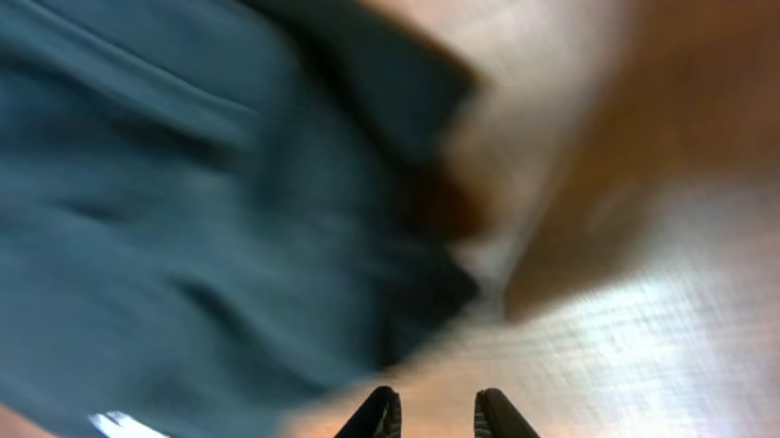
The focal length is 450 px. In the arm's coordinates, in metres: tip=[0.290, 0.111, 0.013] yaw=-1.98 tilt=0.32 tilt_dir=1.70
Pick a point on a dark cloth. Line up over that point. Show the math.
Dark cloth: pixel (226, 274)
Going straight down, the gripper lands at: (460, 338)
Error right in the picture ~ -0.068 m
Error up in the picture ~ 0.004 m
Picture right, in the arm's axes = (cos(yaw), sin(yaw)) = (cos(-1.98), sin(-1.98)) = (-0.398, -0.917)
Picture up, in the arm's axes = (-sin(yaw), cos(yaw)) = (0.917, -0.398)
Move = error right * picture right + error up * picture up = -0.068 * (-0.398, -0.917) + 0.004 * (0.917, -0.398) = (0.031, 0.061) m
New position = tip + move = (0.290, 0.111) + (0.031, 0.061) = (0.321, 0.172) m
Distance to move = sqrt(0.031**2 + 0.061**2) = 0.068 m
Already lined up (within 0.02 m)? 0.068 >= 0.02, so no
